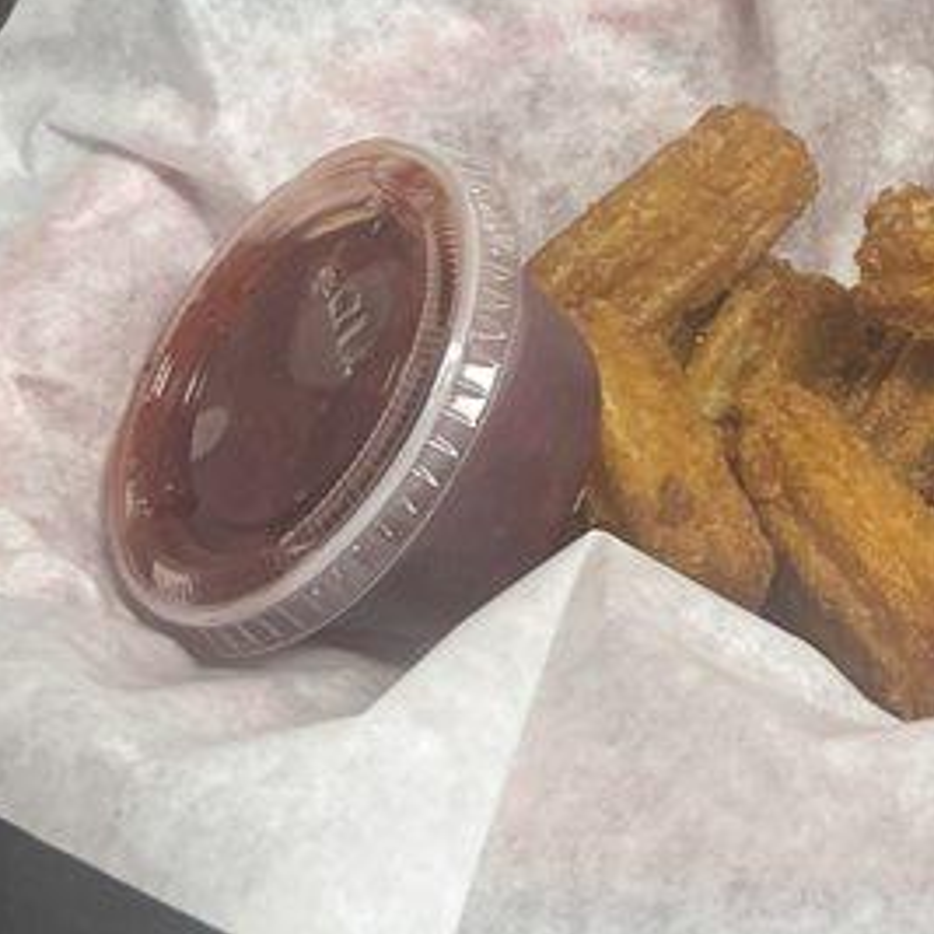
> 10 centimeters of clearance, enough for the plastic sauce cup seen at <351, 418>? (yes/no)
yes
> please estimate depth for the plastic sauce cup seen at <351, 418>
Tell me briefly.
The depth of the plastic sauce cup seen at <351, 418> is 36 centimeters.
